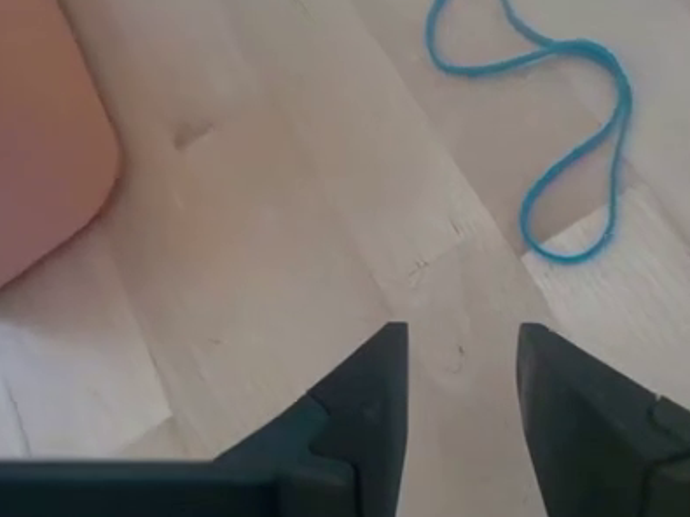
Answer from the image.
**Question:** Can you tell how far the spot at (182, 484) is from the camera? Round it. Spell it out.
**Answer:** four centimetres

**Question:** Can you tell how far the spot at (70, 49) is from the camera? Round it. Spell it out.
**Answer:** twenty-six centimetres

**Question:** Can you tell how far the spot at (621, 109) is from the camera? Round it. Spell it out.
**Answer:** eighteen centimetres

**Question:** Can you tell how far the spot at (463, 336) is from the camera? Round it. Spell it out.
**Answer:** nineteen centimetres

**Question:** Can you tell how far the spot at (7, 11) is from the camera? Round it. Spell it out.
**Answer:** twenty-one centimetres

